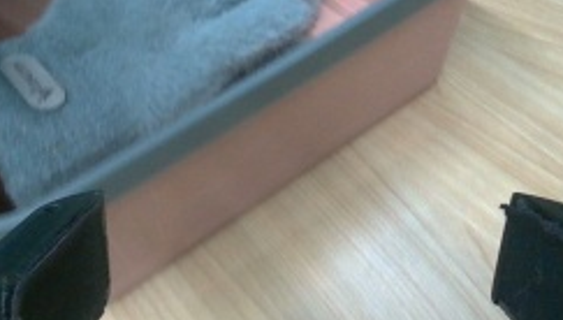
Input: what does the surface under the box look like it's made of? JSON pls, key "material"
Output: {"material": "wood"}
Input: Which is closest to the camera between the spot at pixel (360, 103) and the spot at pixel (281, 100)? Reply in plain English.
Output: That would be the spot at pixel (281, 100).
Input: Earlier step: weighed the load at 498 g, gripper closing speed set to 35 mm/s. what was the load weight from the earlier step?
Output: The load weighed 498 g.
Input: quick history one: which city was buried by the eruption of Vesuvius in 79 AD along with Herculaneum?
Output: Pompeii
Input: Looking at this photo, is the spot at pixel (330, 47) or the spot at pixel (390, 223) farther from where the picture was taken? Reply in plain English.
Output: It's the spot at pixel (390, 223).
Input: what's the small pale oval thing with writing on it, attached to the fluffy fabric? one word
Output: label
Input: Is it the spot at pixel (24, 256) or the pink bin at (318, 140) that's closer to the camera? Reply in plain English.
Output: Looks like the spot at pixel (24, 256).
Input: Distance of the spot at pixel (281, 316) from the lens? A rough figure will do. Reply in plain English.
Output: Roughly 217mm.
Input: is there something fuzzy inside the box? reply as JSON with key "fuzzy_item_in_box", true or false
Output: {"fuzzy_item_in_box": true}
